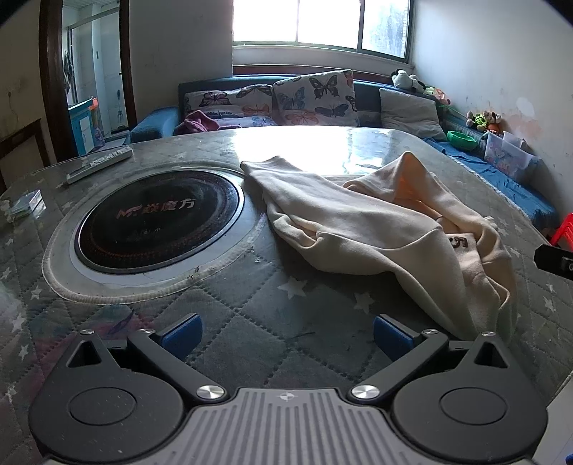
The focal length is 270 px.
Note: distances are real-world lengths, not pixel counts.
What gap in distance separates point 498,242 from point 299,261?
7.48 inches

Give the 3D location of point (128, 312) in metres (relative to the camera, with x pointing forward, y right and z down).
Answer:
(0.190, -0.132, 0.051)

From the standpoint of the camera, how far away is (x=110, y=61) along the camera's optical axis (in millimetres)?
2452

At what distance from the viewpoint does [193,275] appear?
0.734ft

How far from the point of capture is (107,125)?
3.01 metres

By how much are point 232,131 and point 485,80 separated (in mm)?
2460

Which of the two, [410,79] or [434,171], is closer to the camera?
[434,171]

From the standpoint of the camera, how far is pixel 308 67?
1953 millimetres

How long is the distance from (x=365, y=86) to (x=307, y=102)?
0.56 metres

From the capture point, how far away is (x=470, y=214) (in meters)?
0.22

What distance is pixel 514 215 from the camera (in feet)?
1.15

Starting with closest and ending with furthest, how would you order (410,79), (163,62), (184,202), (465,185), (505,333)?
(505,333) < (184,202) < (465,185) < (163,62) < (410,79)

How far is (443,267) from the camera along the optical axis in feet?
0.63

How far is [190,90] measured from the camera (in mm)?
1534

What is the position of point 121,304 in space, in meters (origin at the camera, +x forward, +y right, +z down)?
(0.195, -0.142, 0.046)

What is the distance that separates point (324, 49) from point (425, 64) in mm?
1175

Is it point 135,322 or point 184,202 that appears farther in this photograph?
point 184,202

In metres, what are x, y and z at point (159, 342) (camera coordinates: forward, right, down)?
(0.092, -0.050, 0.036)

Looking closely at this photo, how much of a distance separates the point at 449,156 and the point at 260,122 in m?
1.30

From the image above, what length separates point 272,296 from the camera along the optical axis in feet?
0.69

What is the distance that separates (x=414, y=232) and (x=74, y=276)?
0.34 metres

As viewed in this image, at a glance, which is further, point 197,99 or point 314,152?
point 197,99

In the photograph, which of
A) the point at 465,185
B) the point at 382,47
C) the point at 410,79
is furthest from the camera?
the point at 382,47
